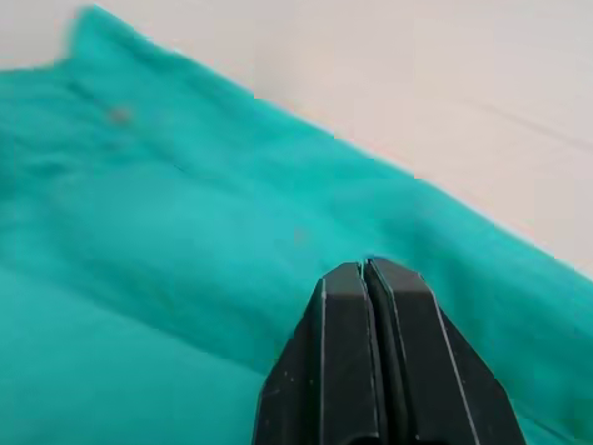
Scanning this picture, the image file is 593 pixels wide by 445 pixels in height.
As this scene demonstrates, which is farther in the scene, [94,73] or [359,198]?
[94,73]

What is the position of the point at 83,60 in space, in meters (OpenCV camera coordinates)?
(-0.092, -0.070, 0.218)

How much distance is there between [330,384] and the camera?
0.06 metres

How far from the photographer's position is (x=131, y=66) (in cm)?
21.8

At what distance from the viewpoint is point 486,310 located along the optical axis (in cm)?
11.0

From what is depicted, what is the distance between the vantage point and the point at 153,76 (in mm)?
214

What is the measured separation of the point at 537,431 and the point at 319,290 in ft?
0.20

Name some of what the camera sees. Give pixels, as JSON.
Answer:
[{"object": "shorts", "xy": [121, 276]}]

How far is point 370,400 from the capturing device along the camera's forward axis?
57mm

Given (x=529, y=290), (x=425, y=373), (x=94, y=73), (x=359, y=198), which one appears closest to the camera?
(x=425, y=373)

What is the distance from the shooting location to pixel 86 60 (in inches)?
8.59

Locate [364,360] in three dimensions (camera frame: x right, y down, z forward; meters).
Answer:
(0.009, 0.018, 0.062)

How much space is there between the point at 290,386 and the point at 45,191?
0.457ft

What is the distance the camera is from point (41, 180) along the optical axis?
174 millimetres

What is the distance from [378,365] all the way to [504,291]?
62 millimetres

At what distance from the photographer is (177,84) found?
0.21 m

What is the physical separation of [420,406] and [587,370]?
65mm

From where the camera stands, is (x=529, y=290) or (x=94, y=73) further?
(x=94, y=73)
